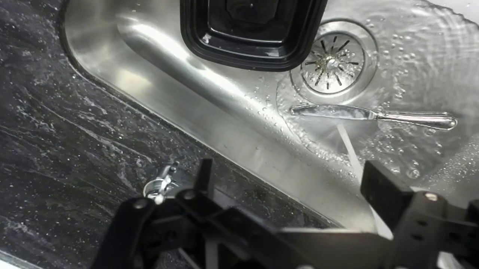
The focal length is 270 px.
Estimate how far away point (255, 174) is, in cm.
30.5
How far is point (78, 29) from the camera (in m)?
0.26
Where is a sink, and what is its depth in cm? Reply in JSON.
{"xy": [209, 123], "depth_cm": 32.6}
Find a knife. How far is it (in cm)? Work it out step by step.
Position in the image: (333, 110)
Opposite edges: (290, 110), (457, 122)
Size in the image = √((457 − 290)² + (122 − 110)²) = 167 px
Real size ≈ 23.0 cm
Distance from the camera = focal length × real size ÷ size in the image = 270 × 23.0 ÷ 167 = 37.2 cm
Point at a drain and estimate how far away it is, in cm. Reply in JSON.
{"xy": [333, 61], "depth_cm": 36.4}
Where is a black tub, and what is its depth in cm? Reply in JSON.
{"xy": [239, 60], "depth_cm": 32.2}
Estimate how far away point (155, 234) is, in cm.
10.8
